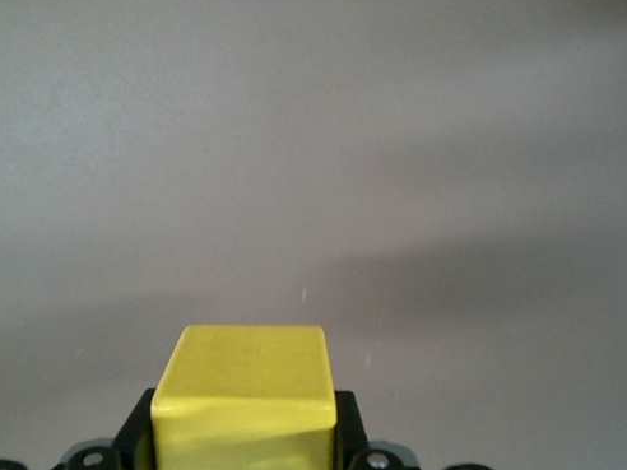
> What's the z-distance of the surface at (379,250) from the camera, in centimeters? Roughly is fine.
about 34 cm
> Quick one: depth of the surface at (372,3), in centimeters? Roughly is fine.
about 30 cm
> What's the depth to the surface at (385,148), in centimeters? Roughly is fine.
about 32 cm
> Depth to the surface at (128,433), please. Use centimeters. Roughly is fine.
about 13 cm
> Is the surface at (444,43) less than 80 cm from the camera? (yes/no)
yes
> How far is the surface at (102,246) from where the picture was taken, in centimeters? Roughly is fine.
about 33 cm
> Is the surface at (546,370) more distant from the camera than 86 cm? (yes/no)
no
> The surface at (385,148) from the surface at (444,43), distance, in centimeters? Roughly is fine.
about 7 cm
